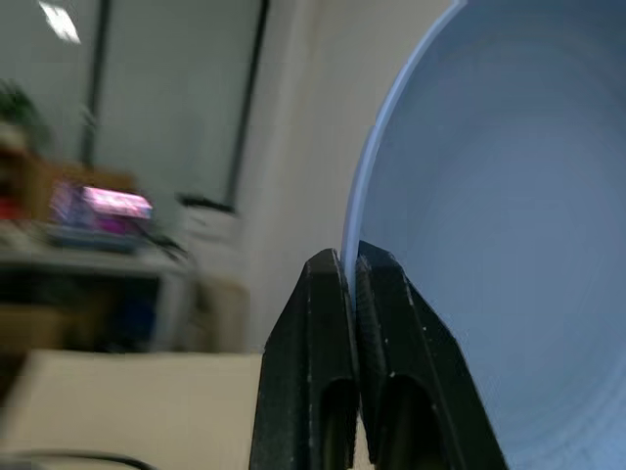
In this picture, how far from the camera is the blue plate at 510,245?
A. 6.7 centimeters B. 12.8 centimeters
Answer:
B. 12.8 centimeters
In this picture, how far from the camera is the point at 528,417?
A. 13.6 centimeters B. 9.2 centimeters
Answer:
A. 13.6 centimeters
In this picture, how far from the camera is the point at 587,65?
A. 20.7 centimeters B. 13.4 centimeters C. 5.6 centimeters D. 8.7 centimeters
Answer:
B. 13.4 centimeters
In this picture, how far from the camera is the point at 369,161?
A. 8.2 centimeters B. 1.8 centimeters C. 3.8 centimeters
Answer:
A. 8.2 centimeters
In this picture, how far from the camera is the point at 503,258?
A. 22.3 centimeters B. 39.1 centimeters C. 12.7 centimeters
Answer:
C. 12.7 centimeters
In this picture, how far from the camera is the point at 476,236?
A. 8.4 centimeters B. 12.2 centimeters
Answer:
B. 12.2 centimeters
